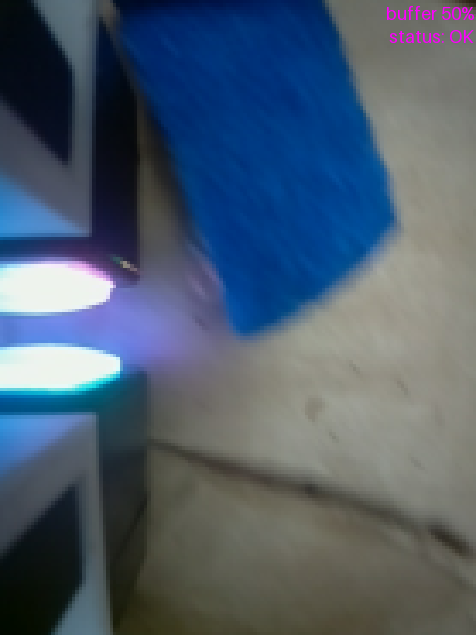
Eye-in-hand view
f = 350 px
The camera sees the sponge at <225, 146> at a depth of 4.6 cm.
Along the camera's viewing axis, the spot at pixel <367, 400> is 6.3 cm out.
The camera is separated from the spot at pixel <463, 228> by 6.2 cm.
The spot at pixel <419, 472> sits 6.1 cm from the camera.
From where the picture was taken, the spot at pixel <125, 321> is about 6.6 cm away.
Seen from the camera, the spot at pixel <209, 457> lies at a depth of 6.4 cm.
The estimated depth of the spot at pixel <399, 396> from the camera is 6.2 cm.
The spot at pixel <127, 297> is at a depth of 6.6 cm.
